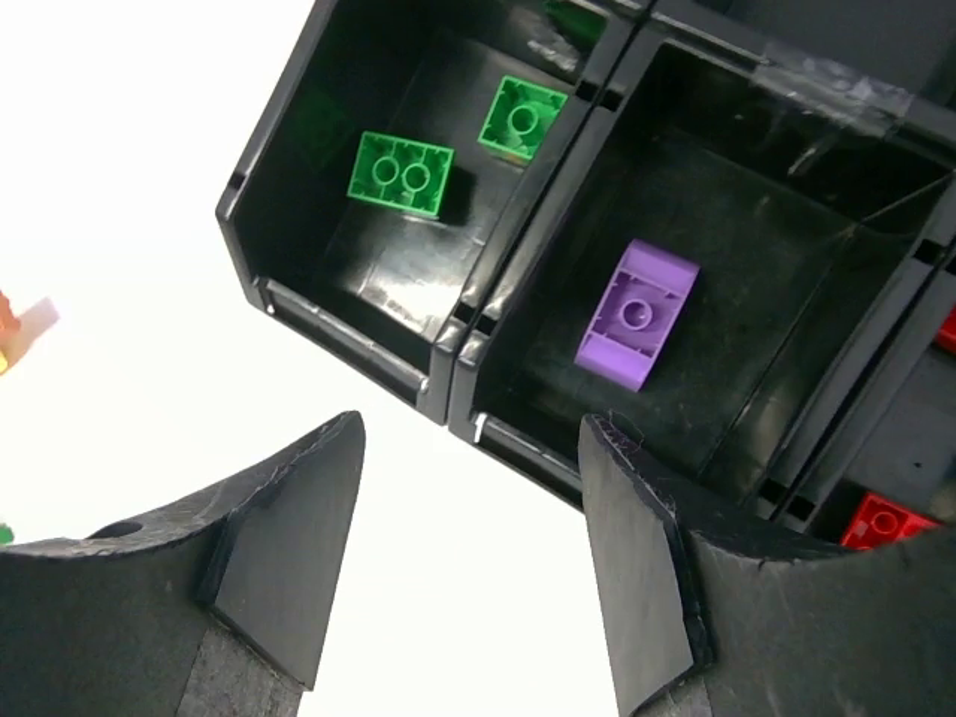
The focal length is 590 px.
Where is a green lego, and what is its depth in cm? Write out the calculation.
Pixel: (399, 172)
Opposite edges: (356, 162), (446, 184)
Apparent size = sqrt((446 - 356)^2 + (184 - 162)^2) = 93 px
True size ≈ 4.5 cm
Depth = focal length * true size / apparent size = 590 * 4.5 / 93 = 28.5 cm
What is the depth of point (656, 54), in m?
0.20
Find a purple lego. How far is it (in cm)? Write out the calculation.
Pixel: (643, 302)
Opposite edges: (605, 376), (667, 252)
Apparent size = sqrt((667 - 605)^2 + (376 - 252)^2) = 139 px
True size ≈ 6.0 cm
Depth = focal length * true size / apparent size = 590 * 6.0 / 139 = 25.5 cm
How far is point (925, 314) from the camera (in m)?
0.18
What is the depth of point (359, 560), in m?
0.31
